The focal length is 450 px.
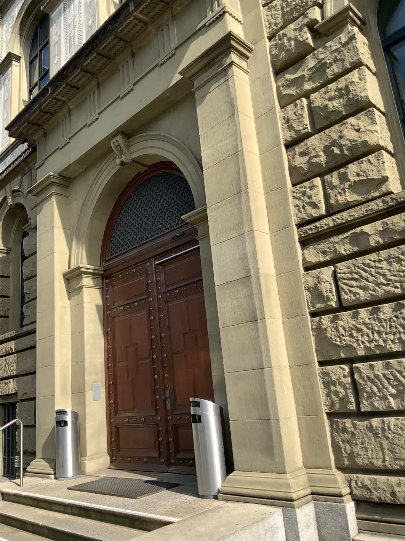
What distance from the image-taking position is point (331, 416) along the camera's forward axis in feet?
14.7

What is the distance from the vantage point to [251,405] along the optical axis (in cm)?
482

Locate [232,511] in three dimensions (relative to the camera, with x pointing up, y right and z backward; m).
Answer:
(-2.24, 0.28, -4.09)

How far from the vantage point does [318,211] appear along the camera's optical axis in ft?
16.3

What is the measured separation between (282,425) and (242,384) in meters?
0.65

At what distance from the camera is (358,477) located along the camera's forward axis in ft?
13.7

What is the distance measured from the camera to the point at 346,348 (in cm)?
443

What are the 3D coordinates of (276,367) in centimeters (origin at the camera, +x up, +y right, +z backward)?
(-106, 77, -466)

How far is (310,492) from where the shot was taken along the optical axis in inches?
171

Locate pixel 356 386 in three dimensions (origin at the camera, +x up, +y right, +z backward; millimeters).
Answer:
(-1168, 1486, -4316)

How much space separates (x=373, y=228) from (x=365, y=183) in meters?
0.49

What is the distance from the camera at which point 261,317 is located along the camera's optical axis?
4.89m

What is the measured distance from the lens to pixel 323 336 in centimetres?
462

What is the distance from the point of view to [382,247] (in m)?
4.35
